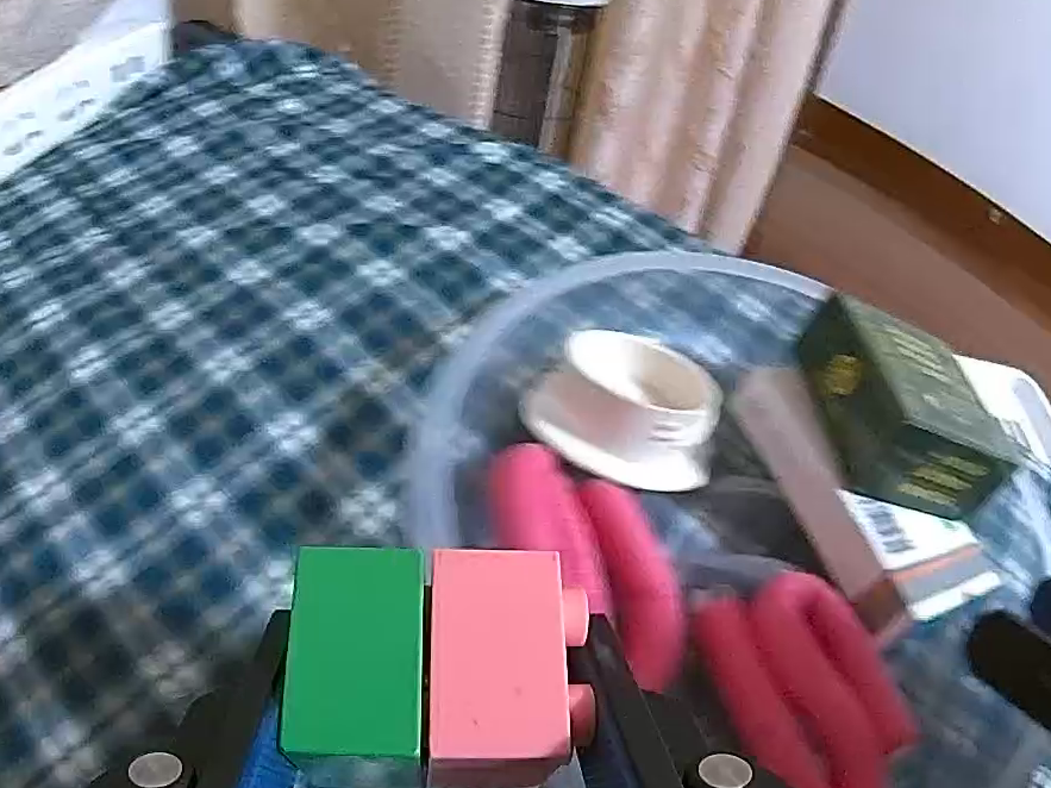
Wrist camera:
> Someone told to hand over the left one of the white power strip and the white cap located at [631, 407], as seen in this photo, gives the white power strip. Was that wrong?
no
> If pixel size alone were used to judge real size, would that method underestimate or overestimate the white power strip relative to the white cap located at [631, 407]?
underestimate
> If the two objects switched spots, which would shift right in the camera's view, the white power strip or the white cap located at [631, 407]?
the white power strip
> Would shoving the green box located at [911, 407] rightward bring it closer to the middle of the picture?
no
